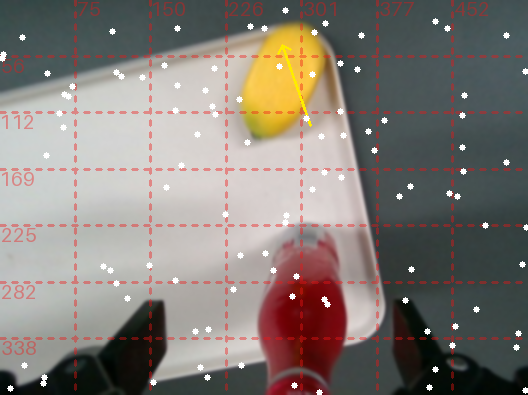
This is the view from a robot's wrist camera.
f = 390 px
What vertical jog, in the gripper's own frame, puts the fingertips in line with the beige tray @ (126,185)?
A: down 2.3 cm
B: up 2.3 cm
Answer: B
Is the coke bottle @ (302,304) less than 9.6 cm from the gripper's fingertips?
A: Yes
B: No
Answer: A
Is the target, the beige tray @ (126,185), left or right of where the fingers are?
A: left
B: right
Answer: A
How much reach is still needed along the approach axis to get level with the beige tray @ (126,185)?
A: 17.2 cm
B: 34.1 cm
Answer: A
